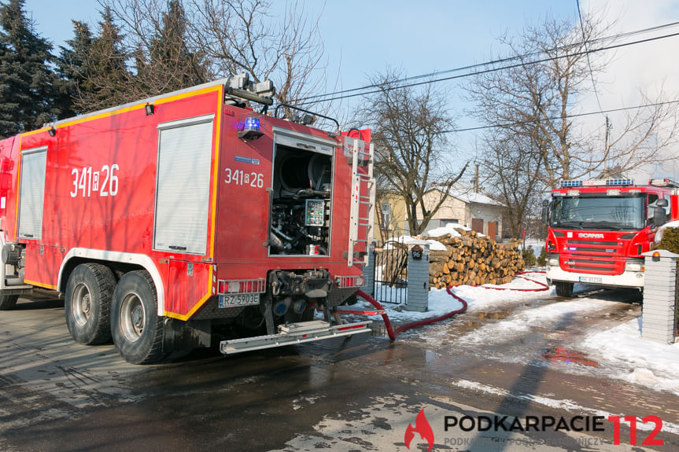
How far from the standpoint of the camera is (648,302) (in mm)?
8625

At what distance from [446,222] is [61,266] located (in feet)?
127

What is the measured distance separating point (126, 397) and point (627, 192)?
1257cm

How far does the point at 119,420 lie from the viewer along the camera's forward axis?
454 centimetres

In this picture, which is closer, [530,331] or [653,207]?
[530,331]

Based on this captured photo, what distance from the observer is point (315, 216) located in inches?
276

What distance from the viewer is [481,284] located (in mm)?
16266

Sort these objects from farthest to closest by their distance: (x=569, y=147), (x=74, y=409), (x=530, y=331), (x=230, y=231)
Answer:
1. (x=569, y=147)
2. (x=530, y=331)
3. (x=230, y=231)
4. (x=74, y=409)

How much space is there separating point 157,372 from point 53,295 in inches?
291

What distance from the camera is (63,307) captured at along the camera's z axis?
10547 millimetres

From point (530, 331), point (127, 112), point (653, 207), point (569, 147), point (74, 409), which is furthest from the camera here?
point (569, 147)

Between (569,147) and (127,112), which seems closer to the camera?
(127,112)

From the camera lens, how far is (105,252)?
23.0 ft

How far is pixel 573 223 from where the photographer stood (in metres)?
13.4

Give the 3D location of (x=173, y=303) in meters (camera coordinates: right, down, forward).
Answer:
(-1.95, 0.91, 5.84)

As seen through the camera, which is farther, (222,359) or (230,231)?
(222,359)

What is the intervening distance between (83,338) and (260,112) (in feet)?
14.0

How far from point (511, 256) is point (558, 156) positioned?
328 inches

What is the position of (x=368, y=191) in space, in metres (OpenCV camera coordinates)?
(0.44, -0.52, 7.46)

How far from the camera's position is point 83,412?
4719 mm

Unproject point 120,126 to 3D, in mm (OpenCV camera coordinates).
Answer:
(-3062, -1388, 6957)

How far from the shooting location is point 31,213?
8984mm

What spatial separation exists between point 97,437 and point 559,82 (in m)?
24.7
